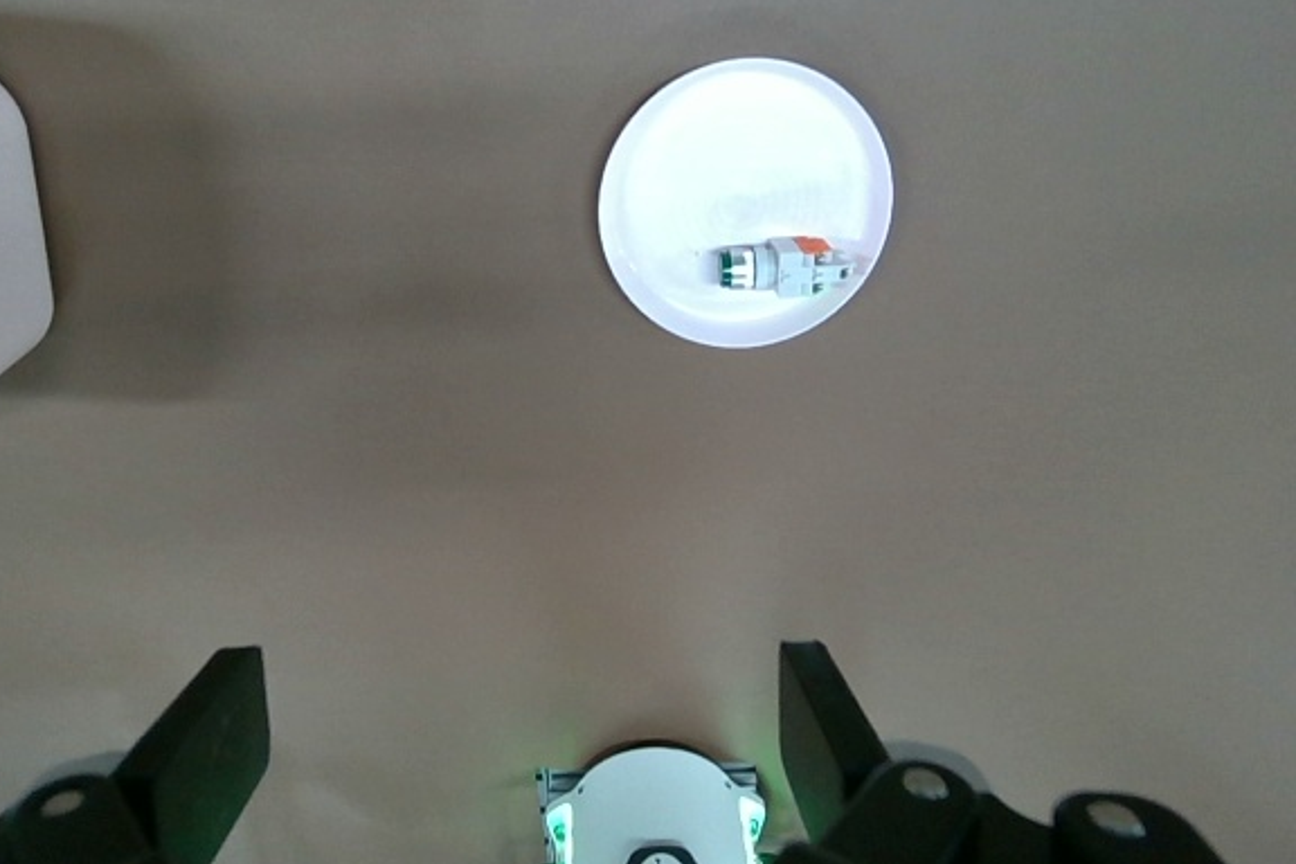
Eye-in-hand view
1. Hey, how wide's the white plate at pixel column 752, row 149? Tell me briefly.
Around 185mm, I'd say.
